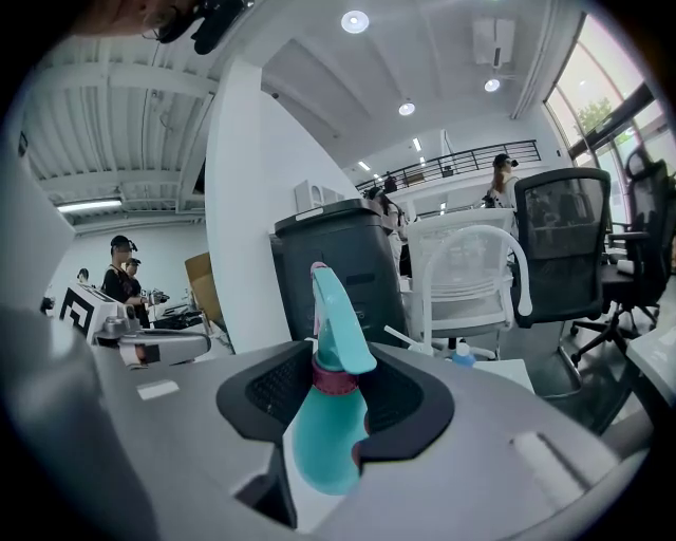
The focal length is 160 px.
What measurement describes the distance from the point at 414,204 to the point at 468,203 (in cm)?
194.5

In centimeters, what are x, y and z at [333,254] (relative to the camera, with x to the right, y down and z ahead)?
(-2.5, -4.5, 67.4)

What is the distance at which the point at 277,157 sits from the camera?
179.8 cm

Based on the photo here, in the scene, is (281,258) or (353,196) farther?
(353,196)

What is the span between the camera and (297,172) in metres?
2.06

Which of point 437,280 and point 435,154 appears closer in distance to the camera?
point 437,280

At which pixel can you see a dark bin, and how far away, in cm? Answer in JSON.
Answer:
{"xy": [341, 273], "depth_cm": 67.0}

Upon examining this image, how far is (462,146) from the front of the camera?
387.1 cm

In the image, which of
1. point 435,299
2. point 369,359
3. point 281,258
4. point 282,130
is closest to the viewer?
point 369,359

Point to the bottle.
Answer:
[330, 423]

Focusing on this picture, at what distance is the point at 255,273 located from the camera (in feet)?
2.16

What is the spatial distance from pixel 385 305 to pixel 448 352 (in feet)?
1.92

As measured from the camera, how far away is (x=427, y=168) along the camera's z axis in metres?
4.83

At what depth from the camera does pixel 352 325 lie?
3.04 inches

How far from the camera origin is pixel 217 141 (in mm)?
506

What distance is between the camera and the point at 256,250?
0.67 metres

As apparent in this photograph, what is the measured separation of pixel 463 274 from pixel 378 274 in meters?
0.38

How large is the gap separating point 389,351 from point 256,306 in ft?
2.33

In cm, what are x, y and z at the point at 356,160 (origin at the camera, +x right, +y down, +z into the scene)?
(69.1, -415.9, 564.0)
